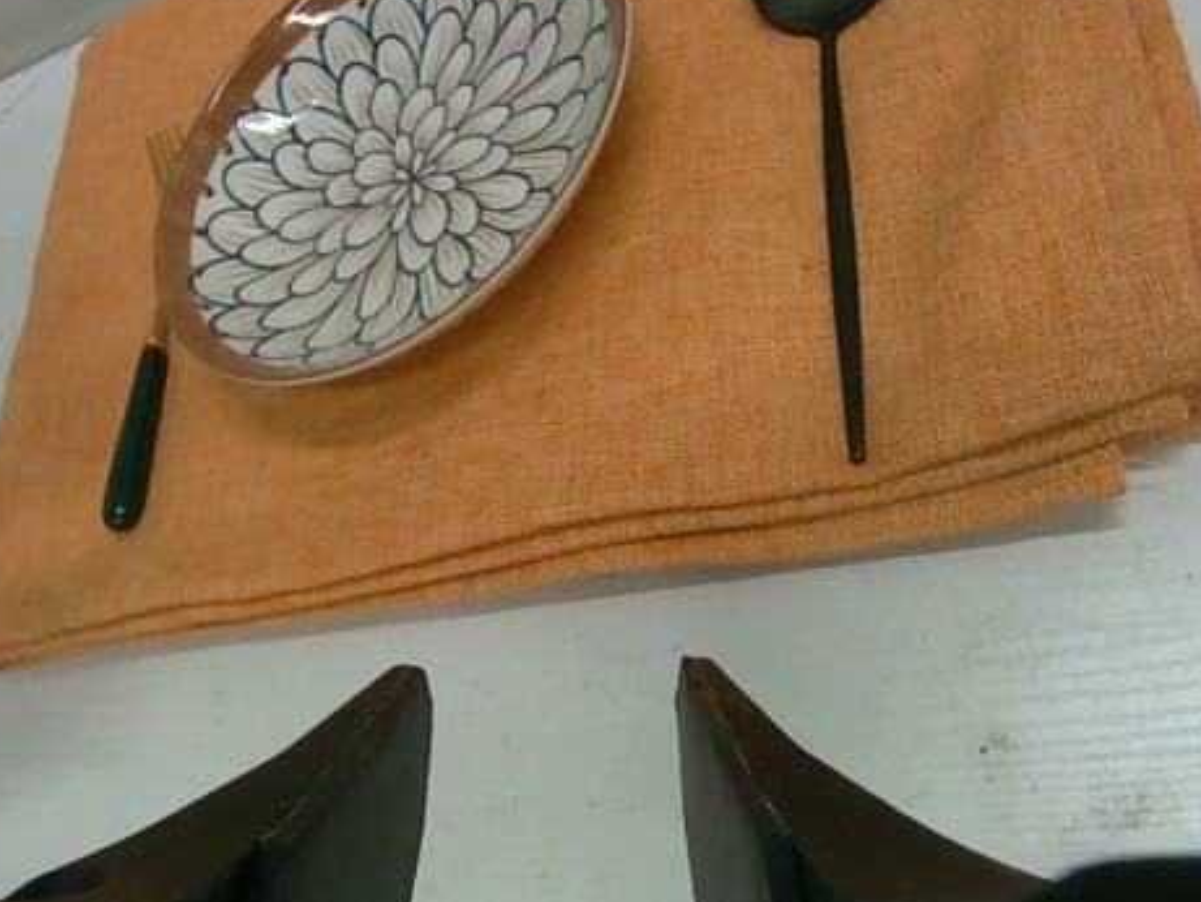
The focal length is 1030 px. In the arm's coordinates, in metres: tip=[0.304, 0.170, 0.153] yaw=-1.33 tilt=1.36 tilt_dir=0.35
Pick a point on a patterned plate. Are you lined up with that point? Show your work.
Patterned plate: at (394, 142)
Going straight down, the gripper lands at: (812, 839)
Error right in the picture ≈ -0.128 m
Error up in the picture ≈ 0.272 m
Picture right, in the arm's axes = (cos(yaw), sin(yaw)) = (cos(-1.33), sin(-1.33)) = (0.238, -0.971)
Picture up, in the arm's axes = (-sin(yaw), cos(yaw)) = (0.971, 0.238)
Move = error right × picture right + error up × picture up = -0.128 × (0.238, -0.971) + 0.272 × (0.971, 0.238) = (0.234, 0.189) m
Target = tip + move = (0.304, 0.170) + (0.234, 0.189) = (0.538, 0.359) m
Distance to move = √(0.234² + 0.189²) = 0.301 m
Lined up (within 0.02 m)? 0.301 ≥ 0.02, so no
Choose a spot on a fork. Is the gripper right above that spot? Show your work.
Fork: at (134, 447)
Going straight down, the gripper lands at: (812, 839)
Error right in the picture ≈ -0.249 m
Error up in the picture ≈ 0.169 m
Picture right, in the arm's axes = (cos(yaw), sin(yaw)) = (cos(-1.33), sin(-1.33)) = (0.238, -0.971)
Picture up, in the arm's axes = (-sin(yaw), cos(yaw)) = (0.971, 0.238)
Move = error right × picture right + error up × picture up = -0.249 × (0.238, -0.971) + 0.169 × (0.971, 0.238) = (0.105, 0.282) m
Target = tip + move = (0.304, 0.170) + (0.105, 0.282) = (0.409, 0.452) m
Distance to move = √(0.105² + 0.282²) = 0.301 m
Lined up (within 0.02 m)? 0.301 ≥ 0.02, so no
